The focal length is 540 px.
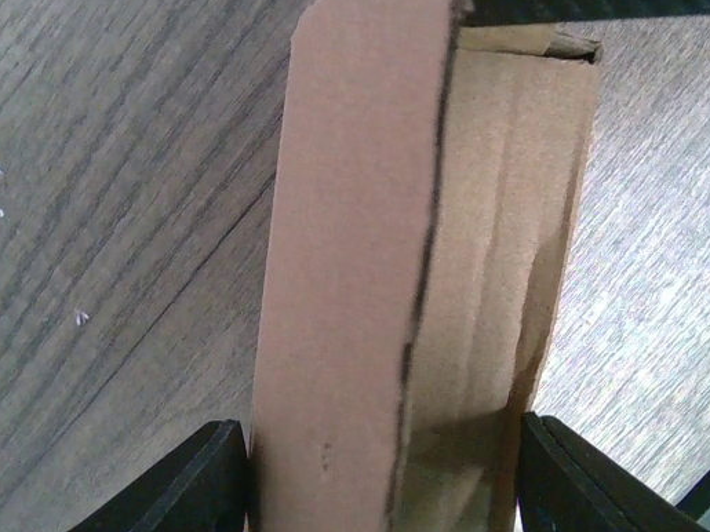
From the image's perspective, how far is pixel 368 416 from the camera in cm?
7.0

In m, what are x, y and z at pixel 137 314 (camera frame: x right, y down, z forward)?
(-0.077, 0.017, 0.195)

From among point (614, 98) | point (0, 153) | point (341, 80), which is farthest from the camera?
point (0, 153)

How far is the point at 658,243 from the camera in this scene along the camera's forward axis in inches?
6.78

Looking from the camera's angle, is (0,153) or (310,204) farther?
(0,153)

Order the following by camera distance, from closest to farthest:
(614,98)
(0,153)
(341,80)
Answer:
(341,80) < (614,98) < (0,153)

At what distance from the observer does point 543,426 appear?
84 mm

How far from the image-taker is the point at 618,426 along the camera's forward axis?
18.0cm

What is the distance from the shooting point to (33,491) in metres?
0.206

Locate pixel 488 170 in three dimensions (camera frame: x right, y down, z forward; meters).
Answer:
(0.020, -0.014, 0.080)

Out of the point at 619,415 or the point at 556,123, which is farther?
the point at 619,415

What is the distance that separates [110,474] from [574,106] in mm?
200

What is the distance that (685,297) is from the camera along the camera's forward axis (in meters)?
0.173

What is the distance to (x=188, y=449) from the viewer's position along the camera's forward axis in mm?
79

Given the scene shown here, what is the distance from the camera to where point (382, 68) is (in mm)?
64

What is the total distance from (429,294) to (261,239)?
0.115m

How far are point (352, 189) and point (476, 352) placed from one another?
3.5cm

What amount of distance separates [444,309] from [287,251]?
0.086 ft

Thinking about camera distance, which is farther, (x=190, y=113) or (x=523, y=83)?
(x=190, y=113)

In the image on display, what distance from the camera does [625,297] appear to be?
0.575 feet

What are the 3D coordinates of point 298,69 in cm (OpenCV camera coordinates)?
(-0.9, -3.1, 8.4)

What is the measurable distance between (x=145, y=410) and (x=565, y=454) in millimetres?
164

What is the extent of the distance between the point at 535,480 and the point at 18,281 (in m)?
0.191
